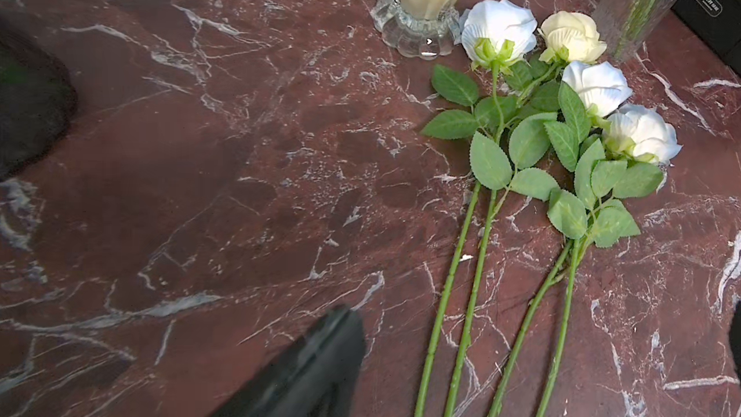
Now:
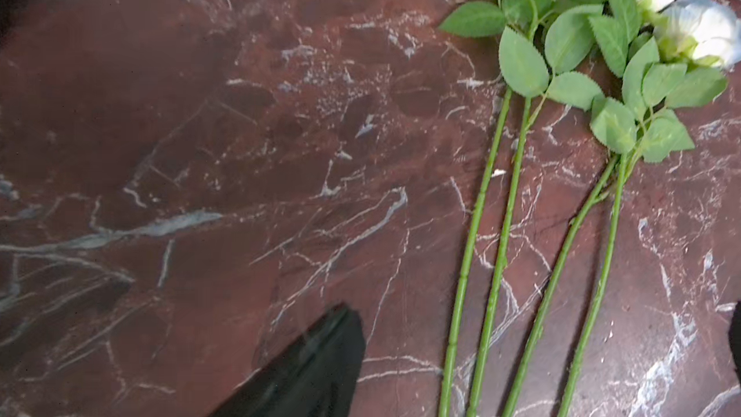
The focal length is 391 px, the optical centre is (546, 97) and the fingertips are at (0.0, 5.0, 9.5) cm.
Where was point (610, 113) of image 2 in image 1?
[564, 203]
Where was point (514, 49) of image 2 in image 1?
[482, 149]
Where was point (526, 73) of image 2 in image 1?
[492, 169]
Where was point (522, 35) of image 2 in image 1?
[490, 137]
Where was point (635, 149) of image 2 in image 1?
[586, 235]
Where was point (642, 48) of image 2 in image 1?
[590, 147]
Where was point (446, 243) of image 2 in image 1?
[417, 323]
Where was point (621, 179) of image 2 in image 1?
[574, 263]
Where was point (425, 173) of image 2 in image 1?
[401, 258]
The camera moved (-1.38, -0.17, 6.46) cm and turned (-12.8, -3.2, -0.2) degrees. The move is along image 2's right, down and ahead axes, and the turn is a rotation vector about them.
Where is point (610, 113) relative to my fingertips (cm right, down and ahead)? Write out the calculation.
Same point in image 1: (564, 203)
Lens distortion: small
With the camera's turn undone = (564, 203) rotated by (12.8, 3.2, 0.2) degrees = (585, 113)
Disparity in x = 585 - 610 = -25 px
Pixels from centre = 585 - 546 = 39 px
Depth = (focal length * move right - pixels from centre * move ahead) / disparity = (391 * (-1.38) - 39 * 6.46) / (-25) = (-539.58 - 251.94) / (-25) = -791.52 / (-25) = 31.7 cm
Right of the camera = (x - centre x) * depth / focal length = (610 - 546) * 31.7 / 391 = 5.2 cm
Down from the camera = (y - centre y) * depth / focal length = (113 - 97) * 31.7 / 391 = 1.3 cm
Offset = (right, down, depth) - fingertips = (5.2, 1.3, 31.7) - (0.0, 5.0, 9.5) = (5.2, -3.7, 22.2) cm
Would the fingertips close on that exact spot? no
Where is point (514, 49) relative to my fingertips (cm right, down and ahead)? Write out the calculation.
Same point in image 1: (482, 149)
Lens distortion: small, but non-square pixels can throw off triangulation
Depth by eye: about 28.5 cm
Right of the camera: about -2.4 cm
Down from the camera: about -3.3 cm
Offset = (right, down, depth) - fingertips = (-2.4, -3.3, 28.5) - (0.0, 5.0, 9.5) = (-2.4, -8.3, 19.0) cm
Would the fingertips close on that exact spot? no
